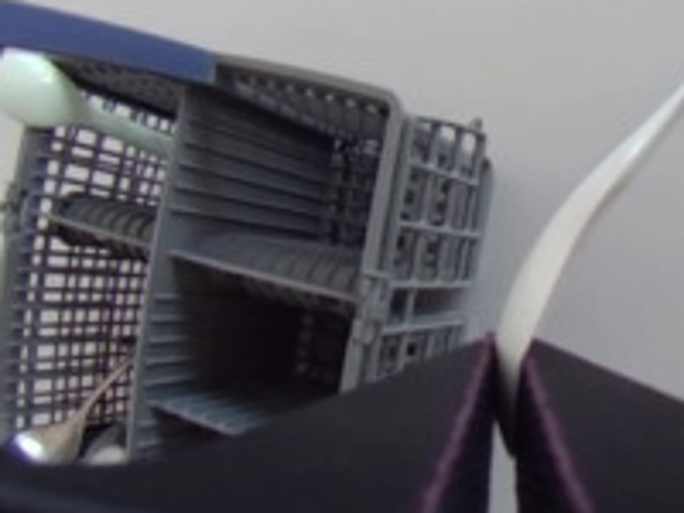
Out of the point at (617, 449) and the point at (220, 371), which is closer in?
The point at (617, 449) sits closer.
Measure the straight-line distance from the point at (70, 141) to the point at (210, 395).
Around 108 mm.
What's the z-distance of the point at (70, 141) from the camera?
It's about 284 mm away.
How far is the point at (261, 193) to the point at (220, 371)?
My estimate is 66 mm.
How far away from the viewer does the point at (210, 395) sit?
It's about 268 mm away.
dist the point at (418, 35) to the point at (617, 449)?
Close to 295 mm.
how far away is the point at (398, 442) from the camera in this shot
It's 66 mm away.
